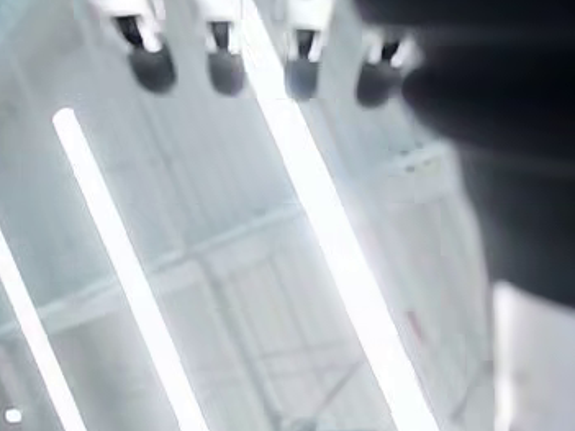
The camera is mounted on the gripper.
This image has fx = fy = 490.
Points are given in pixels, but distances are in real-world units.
Point (531, 351) and point (510, 226): distance? Roughly is fine. Answer: 20 millimetres
What's the range from the camera to point (531, 351)? Roughly is fine. Answer: 74 millimetres
Estimate the distance between the camera and point (533, 249). Roughly is fine. Answer: 67 millimetres
Please report the distance between the lens and point (521, 45). Roughly is fine. Answer: 52 millimetres
Let me know the depth of point (510, 226). Roughly is fine. Answer: 68 millimetres
Point (521, 45) from point (533, 249), distance? Roughly is fine. Answer: 29 millimetres
